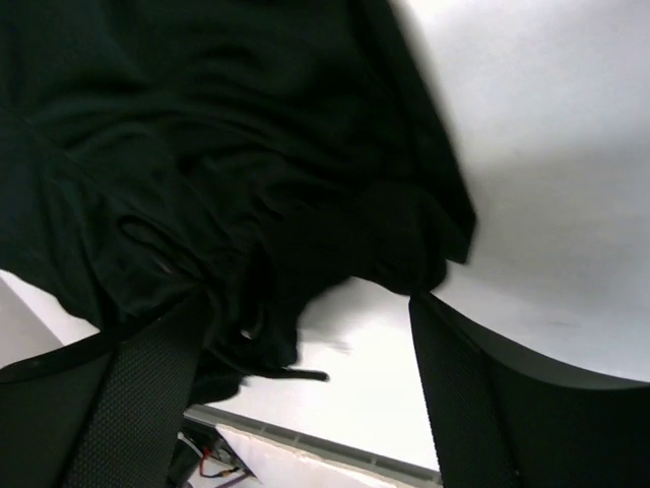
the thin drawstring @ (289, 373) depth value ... 282 millimeters
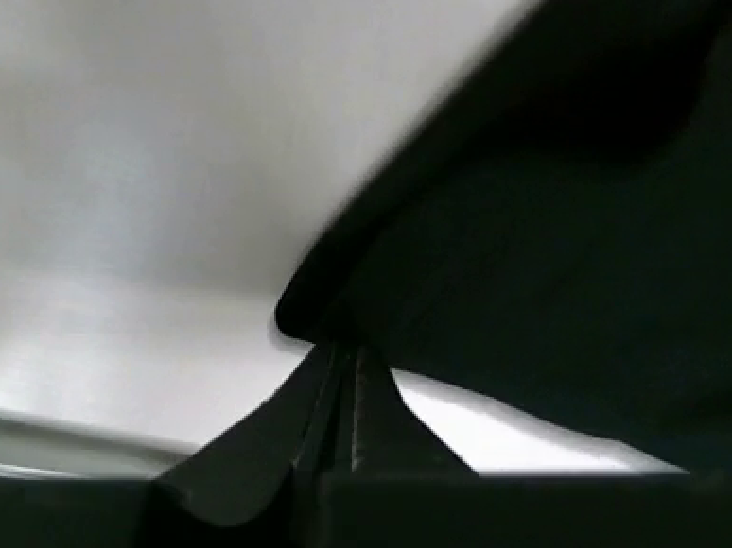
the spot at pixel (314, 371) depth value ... 124 millimeters
